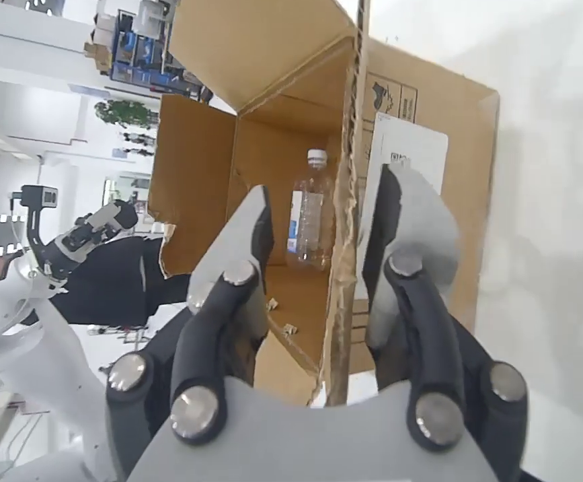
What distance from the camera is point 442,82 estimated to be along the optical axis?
0.198 meters

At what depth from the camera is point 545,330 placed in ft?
0.747

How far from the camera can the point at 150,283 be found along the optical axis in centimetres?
168.0

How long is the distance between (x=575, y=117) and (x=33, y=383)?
766 mm

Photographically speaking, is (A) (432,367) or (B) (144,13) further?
(B) (144,13)

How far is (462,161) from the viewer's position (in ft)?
0.742

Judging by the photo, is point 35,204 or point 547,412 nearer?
point 547,412

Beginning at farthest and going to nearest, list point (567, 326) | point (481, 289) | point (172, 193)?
point (172, 193)
point (481, 289)
point (567, 326)

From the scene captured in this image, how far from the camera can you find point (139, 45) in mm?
5150

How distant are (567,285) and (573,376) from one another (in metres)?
0.063

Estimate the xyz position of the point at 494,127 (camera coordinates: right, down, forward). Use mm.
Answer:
(175, -96, 252)

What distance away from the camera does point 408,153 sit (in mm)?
197

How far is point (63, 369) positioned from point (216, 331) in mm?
629

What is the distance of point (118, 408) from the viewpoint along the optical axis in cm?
7.2

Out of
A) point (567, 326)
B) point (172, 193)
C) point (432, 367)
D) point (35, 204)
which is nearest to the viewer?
point (432, 367)

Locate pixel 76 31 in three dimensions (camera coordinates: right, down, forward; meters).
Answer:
(-3.731, -3.557, 5.254)

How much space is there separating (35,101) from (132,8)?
2.967 metres

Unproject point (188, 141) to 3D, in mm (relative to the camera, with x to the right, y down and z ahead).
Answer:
(-145, -136, 445)

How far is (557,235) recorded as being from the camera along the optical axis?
0.217m

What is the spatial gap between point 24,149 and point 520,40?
338.88 inches

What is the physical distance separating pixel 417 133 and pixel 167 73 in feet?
19.934

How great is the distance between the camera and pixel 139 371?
2.95 inches

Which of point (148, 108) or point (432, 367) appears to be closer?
point (432, 367)
